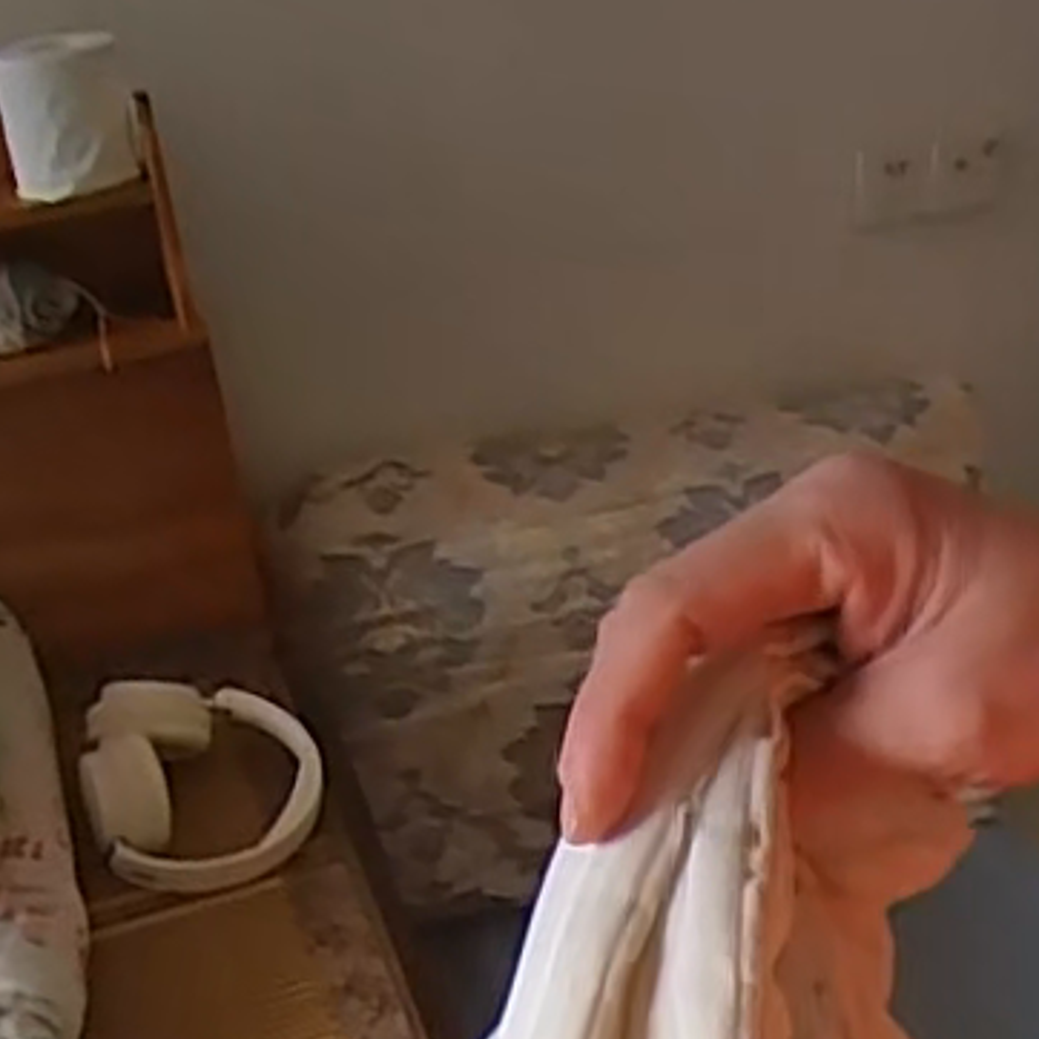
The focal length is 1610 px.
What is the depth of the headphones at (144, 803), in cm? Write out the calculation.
Endpoints: (79, 784), (323, 784)
True size ≈ 17.0 cm
Size in pixels = 323 − 79 = 244 px
Depth = focal length × true size / size in pixels = 1610 × 17.0 / 244 = 112.2 cm
